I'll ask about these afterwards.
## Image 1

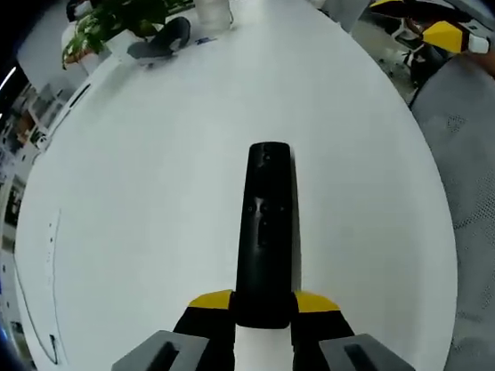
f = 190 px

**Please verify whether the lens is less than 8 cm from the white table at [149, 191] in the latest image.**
No

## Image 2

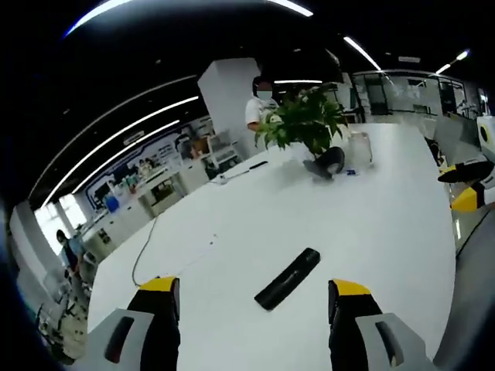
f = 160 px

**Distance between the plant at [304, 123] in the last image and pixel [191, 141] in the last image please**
About 279.1 cm

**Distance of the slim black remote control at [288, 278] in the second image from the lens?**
About 26.8 cm

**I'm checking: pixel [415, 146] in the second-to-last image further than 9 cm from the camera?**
Yes

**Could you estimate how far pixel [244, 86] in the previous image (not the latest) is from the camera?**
About 23.6 cm

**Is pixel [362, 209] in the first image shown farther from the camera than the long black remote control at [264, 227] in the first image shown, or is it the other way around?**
Pixel [362, 209] in the first image shown

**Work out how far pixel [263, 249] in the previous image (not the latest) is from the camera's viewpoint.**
About 11.5 cm

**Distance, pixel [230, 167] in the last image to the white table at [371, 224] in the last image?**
About 257.5 cm

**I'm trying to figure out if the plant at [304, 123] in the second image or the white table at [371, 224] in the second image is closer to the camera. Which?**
The white table

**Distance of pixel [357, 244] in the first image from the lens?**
About 13.2 cm

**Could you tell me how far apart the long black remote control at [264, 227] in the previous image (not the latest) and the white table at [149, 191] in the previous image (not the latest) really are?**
About 13.6 cm

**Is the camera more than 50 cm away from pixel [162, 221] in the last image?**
Yes

